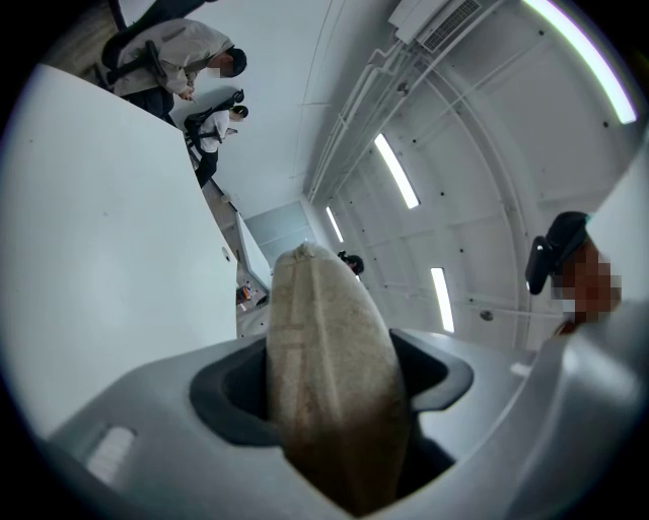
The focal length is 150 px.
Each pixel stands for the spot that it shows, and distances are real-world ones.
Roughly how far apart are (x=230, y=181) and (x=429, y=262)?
4.773 meters

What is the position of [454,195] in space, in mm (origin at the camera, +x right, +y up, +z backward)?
(1954, 976, -1935)

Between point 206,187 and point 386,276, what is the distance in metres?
5.118

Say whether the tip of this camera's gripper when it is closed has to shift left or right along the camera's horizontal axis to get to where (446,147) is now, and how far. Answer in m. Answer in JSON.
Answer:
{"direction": "right", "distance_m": 1.736}

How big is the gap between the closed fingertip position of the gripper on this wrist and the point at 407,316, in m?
4.993

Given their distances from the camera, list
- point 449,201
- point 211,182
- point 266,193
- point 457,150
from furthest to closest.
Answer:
point 266,193, point 211,182, point 449,201, point 457,150

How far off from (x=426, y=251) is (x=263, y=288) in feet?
10.269

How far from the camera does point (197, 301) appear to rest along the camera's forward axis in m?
0.253

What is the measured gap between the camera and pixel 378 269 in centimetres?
486.2

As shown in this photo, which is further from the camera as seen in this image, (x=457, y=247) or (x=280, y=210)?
(x=280, y=210)

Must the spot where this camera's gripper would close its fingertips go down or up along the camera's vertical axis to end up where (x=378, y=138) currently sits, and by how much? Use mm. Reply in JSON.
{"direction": "up", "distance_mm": 1765}

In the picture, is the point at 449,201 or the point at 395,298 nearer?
the point at 449,201

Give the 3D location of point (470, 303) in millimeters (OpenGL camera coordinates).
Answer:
(2634, -882, -2244)

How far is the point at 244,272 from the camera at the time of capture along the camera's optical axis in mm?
874

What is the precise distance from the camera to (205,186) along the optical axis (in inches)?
89.21

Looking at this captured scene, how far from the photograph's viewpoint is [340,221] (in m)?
5.550

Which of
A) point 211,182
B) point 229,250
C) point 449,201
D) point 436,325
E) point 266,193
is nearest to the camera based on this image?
point 229,250

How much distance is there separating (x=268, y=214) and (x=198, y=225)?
5170 millimetres

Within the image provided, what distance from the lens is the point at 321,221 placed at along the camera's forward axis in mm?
5553

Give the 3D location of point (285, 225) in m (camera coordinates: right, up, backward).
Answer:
(-1.606, 1.081, -5.131)

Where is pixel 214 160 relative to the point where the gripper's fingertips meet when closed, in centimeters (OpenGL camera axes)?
(-164.5, 139.7, -150.2)

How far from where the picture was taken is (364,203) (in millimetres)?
4223

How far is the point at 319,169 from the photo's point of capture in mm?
3667

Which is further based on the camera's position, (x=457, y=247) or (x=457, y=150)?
(x=457, y=247)

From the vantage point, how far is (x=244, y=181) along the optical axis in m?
3.167

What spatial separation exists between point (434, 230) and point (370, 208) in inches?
76.99

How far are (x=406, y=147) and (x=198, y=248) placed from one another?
10.736 feet
